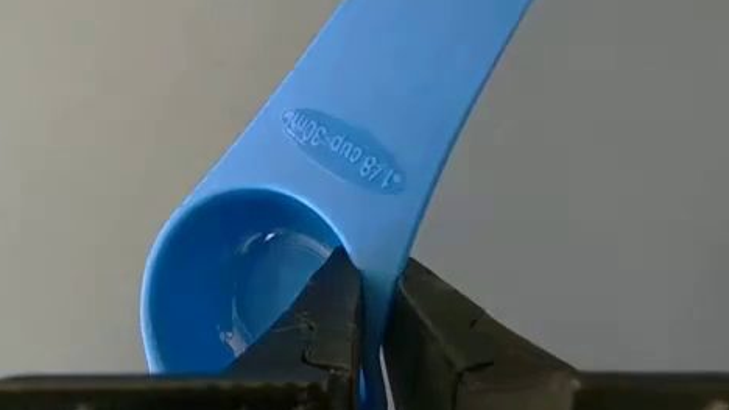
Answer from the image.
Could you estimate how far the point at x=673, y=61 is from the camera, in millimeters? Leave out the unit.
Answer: 199
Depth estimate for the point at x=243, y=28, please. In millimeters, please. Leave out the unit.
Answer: 223
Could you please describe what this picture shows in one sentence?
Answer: A blue plastic measuring scoop marked "1/8 cup-30ml" is held between the dark jaws of a gripper, in front of a plain greyish background.
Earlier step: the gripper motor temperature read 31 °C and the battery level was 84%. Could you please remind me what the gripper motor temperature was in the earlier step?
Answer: The gripper motor temperature was 31 °C.
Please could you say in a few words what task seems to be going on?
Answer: Grasping or holding a measuring scoop
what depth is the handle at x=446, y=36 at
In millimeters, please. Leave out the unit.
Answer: 94
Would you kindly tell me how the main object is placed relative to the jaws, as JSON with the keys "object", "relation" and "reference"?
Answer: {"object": "blue measuring scoop", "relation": "between", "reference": "dark gripper jaws"}
